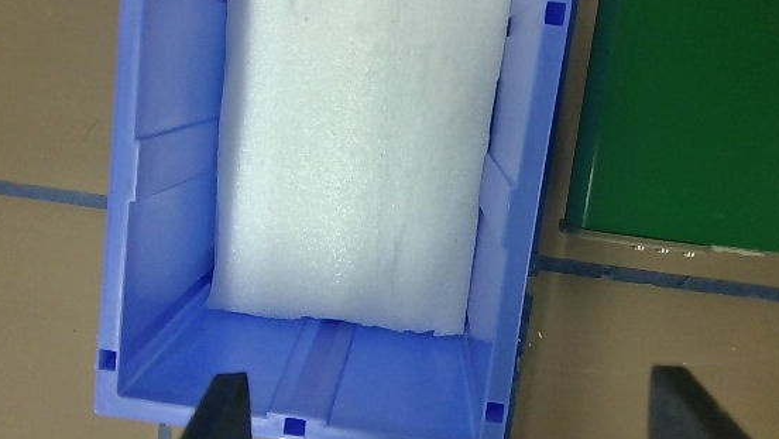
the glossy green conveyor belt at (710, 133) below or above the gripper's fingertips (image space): above
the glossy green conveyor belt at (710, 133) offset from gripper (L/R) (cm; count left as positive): -16.6
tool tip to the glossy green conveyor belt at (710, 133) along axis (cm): 21.2
